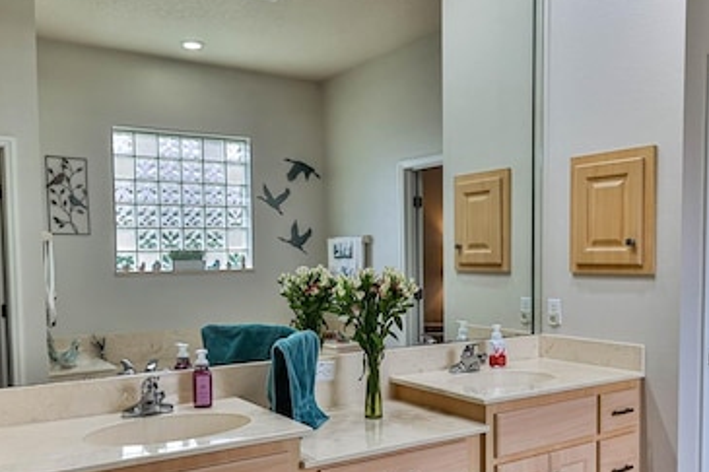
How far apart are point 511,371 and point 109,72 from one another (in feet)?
6.49

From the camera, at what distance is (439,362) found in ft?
9.57

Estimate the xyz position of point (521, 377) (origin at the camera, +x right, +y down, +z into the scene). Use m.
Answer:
(0.71, 0.61, 2.78)

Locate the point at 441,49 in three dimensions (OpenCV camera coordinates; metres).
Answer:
(0.39, -0.83, 3.08)

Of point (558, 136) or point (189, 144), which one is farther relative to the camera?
point (558, 136)

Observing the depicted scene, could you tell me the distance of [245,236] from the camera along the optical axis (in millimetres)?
2517

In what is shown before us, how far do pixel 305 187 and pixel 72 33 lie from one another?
3.11 feet

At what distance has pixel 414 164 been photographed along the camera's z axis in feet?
9.89

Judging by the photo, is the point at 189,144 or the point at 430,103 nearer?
the point at 189,144

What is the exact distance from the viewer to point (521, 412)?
233cm

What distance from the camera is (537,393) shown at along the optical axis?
7.75 feet

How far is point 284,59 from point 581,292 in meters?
1.64

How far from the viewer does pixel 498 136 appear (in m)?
3.23

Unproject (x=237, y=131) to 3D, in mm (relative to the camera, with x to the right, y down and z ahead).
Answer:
(-434, -384, 2544)

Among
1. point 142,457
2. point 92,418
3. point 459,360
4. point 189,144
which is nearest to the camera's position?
point 142,457

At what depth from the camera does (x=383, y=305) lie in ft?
7.91

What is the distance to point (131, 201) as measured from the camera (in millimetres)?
2316

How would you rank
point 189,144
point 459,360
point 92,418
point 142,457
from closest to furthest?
point 142,457
point 92,418
point 189,144
point 459,360

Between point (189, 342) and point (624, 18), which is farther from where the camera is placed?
point (624, 18)

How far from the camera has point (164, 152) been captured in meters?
2.38

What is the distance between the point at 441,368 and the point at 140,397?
4.41 feet

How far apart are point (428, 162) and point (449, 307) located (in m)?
0.67

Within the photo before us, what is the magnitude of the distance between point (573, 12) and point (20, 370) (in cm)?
267
